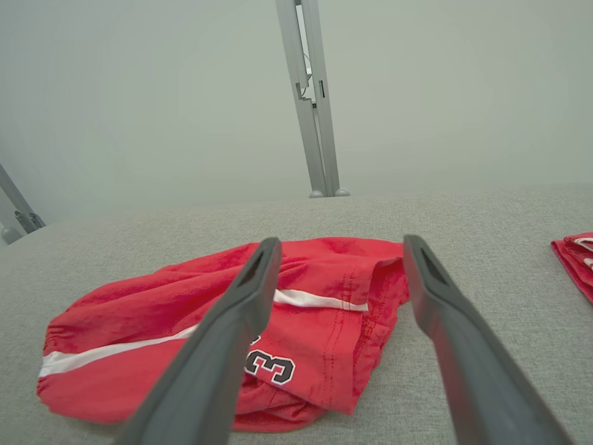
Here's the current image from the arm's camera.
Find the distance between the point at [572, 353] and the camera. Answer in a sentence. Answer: It's 7.8 inches away.
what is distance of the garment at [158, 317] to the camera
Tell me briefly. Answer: 10.6 inches.
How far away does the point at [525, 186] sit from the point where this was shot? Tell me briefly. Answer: Close to 16.5 inches.
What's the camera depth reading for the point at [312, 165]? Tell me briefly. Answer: 30.4 inches from the camera.
